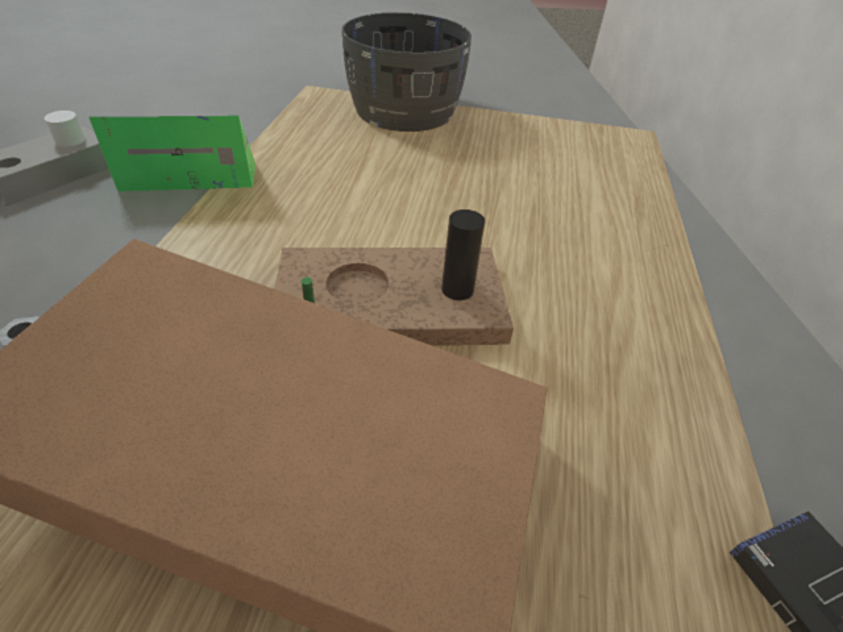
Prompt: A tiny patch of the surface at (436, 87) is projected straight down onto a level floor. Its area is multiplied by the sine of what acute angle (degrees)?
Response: About 6 degrees

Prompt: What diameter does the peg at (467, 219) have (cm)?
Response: About 1.9 centimeters

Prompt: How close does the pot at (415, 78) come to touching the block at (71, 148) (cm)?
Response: About 20.2 centimeters

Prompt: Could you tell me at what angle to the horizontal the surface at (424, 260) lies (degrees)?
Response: About 0 degrees

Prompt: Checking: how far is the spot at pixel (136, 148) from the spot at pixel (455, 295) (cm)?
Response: About 25.0 centimeters

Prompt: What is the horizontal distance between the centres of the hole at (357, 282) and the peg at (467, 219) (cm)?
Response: About 5.8 centimeters

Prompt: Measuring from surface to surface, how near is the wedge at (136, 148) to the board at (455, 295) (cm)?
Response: About 9.9 centimeters

